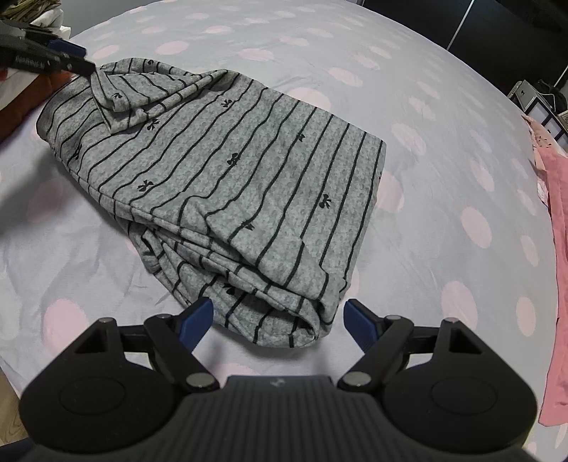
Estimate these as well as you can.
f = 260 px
Range to point column 202, row 130? Write numbers in words. Answer: Twenty-nine centimetres.
Is point column 214, row 113 at less than 17 centimetres from the camera? Answer: No.
Say the depth of point column 203, row 208. Write numbers in words. Answer: Twenty-one centimetres.
camera to point column 110, row 192 distance pls
Write numbers in words. Answer: Twenty-one centimetres.
